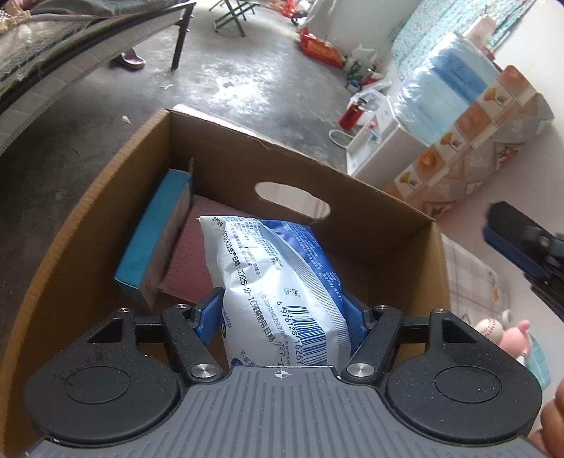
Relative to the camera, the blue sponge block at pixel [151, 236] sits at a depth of 175 millimetres.
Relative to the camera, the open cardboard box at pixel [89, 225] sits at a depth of 129 millimetres.
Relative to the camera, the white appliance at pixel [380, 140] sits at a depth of 861 millimetres.
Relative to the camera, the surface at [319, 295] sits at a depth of 122 millimetres.
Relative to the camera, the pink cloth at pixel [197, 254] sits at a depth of 223 millimetres.
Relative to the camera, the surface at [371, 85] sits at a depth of 1526 millimetres.
